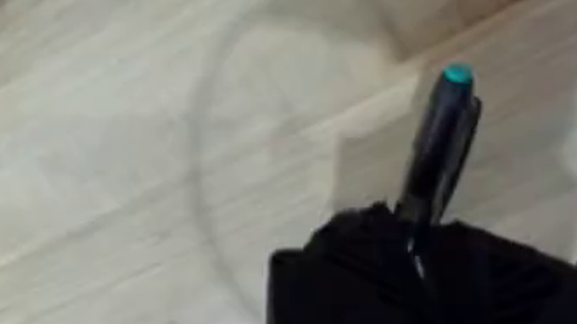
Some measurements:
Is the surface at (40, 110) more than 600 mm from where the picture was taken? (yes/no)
no
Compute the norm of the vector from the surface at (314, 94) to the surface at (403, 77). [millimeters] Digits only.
44
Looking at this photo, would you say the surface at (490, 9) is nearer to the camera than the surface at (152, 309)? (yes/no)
yes
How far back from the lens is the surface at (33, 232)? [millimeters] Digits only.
366
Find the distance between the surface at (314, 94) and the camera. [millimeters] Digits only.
322
